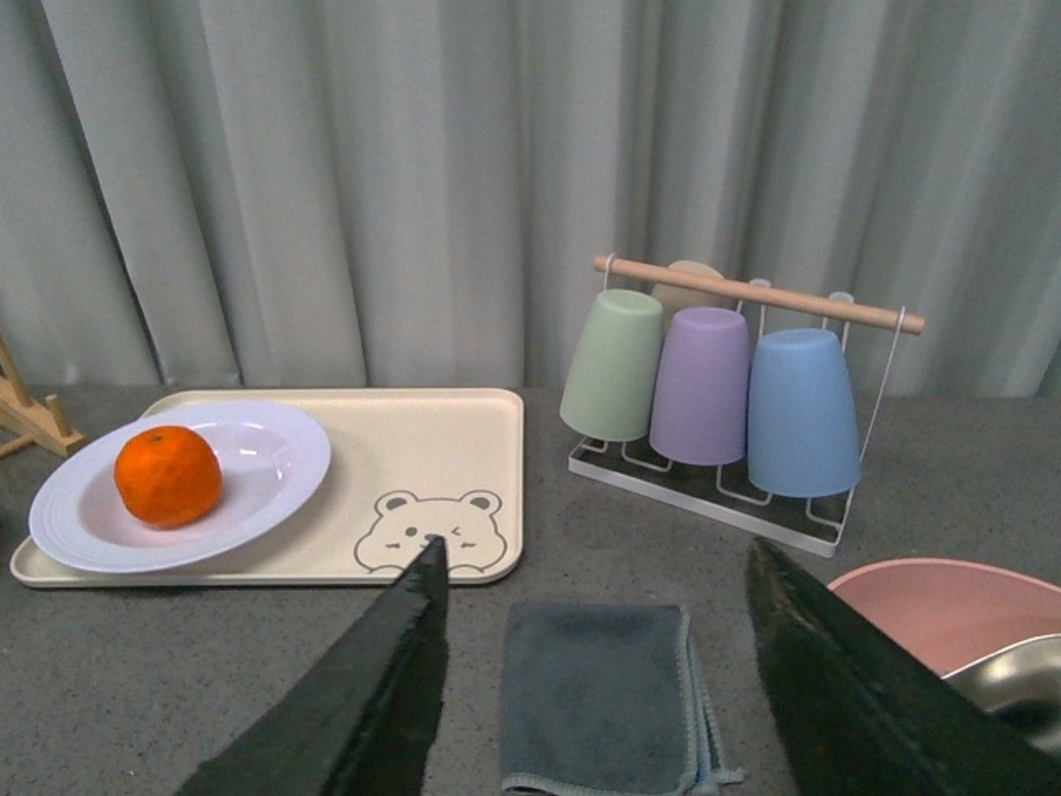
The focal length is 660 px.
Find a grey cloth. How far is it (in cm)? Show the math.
Location: (605, 708)
Edges: (501, 699), (707, 699)
Size in pixels = 707 - 501 = 206 px
True size ≈ 12.1 cm
Depth = focal length × true size / size in pixels = 660 × 12.1 / 206 = 38.8 cm
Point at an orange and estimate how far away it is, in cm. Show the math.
Location: (168, 471)
Edges: (146, 432), (190, 521)
Size in pixels = √((190 - 146)² + (521 - 432)²) = 99 px
True size ≈ 7.8 cm
Depth = focal length × true size / size in pixels = 660 × 7.8 / 99 = 52.0 cm
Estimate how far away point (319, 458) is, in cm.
56.0
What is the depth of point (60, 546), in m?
0.468
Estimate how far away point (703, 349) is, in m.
0.481
